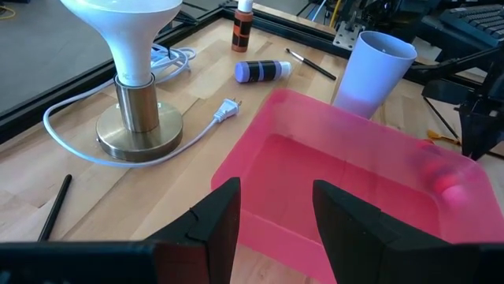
Direction to move the gripper sideways, away from the pink tray seen at (307, 142): left.
To place the pink tray seen at (307, 142) at the white ball-topped lamp seen at (138, 125), the robot would have to move it horizontally to the left in the image.
